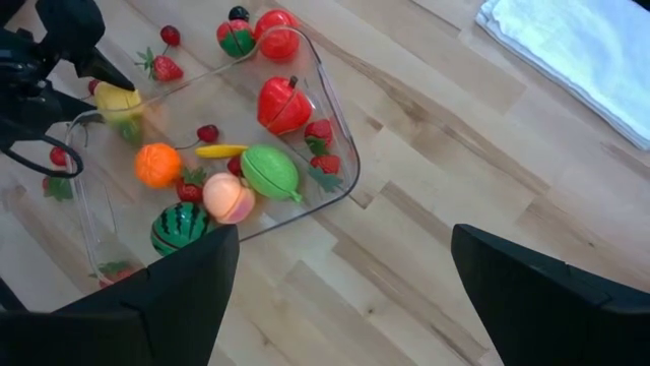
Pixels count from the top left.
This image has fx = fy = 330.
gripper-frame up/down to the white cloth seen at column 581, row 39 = 7.6 cm up.
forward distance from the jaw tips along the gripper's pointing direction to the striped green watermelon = 20.3 cm.
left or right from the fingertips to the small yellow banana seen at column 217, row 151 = Left.
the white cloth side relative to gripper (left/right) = Right.
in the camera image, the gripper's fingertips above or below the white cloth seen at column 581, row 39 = Below.
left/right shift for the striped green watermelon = 15.2 cm left.
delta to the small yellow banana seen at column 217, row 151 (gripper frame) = 13.1 cm left / 4.4 cm down / 26.9 cm forward.
